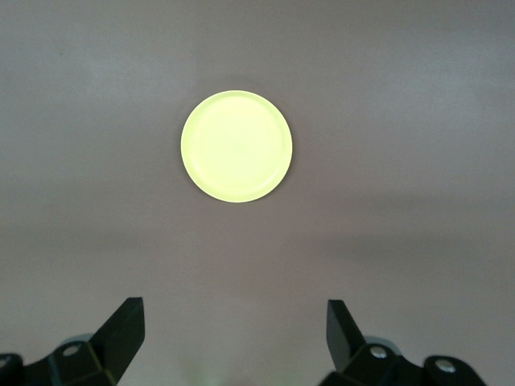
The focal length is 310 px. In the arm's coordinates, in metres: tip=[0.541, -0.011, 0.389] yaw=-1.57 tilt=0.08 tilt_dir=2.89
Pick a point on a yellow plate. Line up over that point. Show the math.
Yellow plate: pixel (236, 148)
Going straight down, the gripper lands at: (255, 185)
Offset right in the picture ≈ -0.031 m
Offset up in the picture ≈ 0.064 m
Picture right, in the arm's axes = (cos(yaw), sin(yaw)) = (cos(-1.57), sin(-1.57)) = (0.001, -1.000)
Picture up, in the arm's axes = (-sin(yaw), cos(yaw)) = (1.000, 0.001)
Move = offset right × picture right + offset up × picture up = -0.031 × (0.001, -1.000) + 0.064 × (1.000, 0.001) = (0.064, 0.031) m
Goal = tip + move = (0.541, -0.011) + (0.064, 0.031) = (0.605, 0.020) m
Distance to move = √(0.064² + 0.031²) = 0.071 m
Lined up already (within 0.02 m)? 0.071 ≥ 0.02, so no
